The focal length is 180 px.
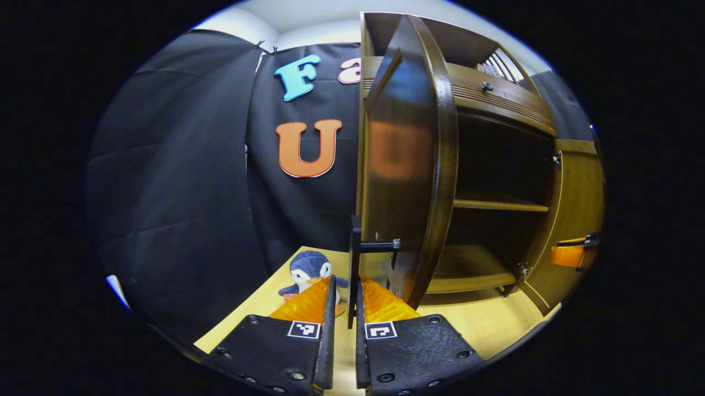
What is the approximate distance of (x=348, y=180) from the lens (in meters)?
0.737

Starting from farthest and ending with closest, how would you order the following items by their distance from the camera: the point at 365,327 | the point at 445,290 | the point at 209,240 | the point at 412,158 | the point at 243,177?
the point at 243,177 > the point at 209,240 > the point at 445,290 > the point at 412,158 > the point at 365,327

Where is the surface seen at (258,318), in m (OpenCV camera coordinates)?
(-0.048, 0.070, 0.060)

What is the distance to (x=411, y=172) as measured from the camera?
0.421 ft

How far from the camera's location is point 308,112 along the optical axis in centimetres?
68.0

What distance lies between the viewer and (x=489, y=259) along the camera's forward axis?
0.474m

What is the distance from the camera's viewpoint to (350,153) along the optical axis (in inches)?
27.88

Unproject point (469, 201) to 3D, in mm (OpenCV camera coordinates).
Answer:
(237, 6, 298)

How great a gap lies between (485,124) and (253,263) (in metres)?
1.051

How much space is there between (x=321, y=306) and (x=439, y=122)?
144 mm

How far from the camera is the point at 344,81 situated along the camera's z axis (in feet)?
2.140

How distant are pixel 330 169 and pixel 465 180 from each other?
0.537 meters

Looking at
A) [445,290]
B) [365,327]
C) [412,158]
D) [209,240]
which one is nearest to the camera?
[365,327]

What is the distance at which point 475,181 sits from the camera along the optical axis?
520 millimetres

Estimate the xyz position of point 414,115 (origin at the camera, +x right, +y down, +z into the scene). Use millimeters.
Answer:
(47, -71, 113)

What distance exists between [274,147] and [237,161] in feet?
0.592

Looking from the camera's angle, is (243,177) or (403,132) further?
(243,177)

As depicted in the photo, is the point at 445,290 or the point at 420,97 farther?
the point at 445,290

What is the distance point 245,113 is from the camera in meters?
0.589

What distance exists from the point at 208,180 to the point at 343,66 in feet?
2.741

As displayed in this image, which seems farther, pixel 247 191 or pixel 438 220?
pixel 247 191

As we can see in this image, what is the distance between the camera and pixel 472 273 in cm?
42.6

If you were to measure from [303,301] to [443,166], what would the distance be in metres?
0.129
